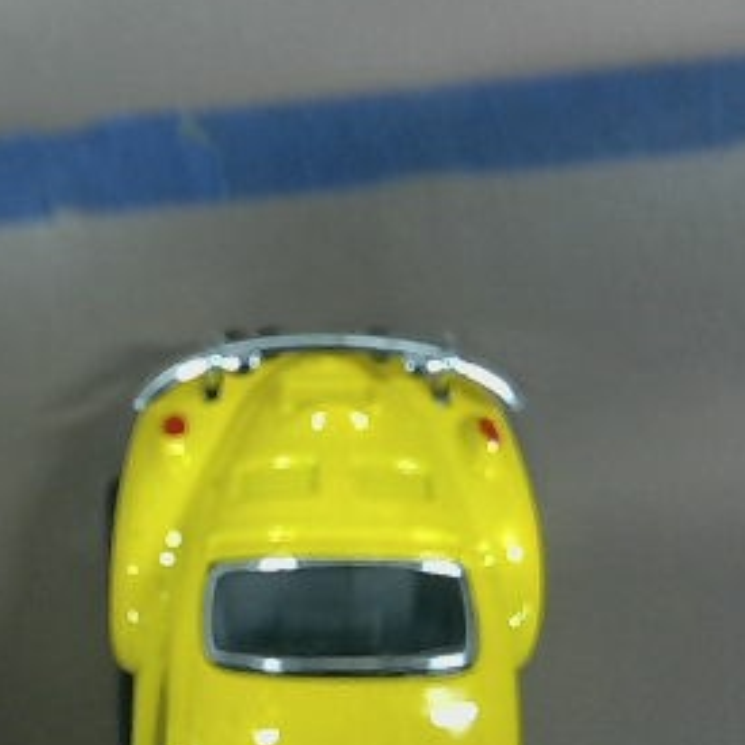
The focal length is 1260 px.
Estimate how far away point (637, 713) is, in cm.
16.1
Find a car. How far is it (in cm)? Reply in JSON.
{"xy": [326, 594], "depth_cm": 12.4}
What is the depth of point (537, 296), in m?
0.14
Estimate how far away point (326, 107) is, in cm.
13.8
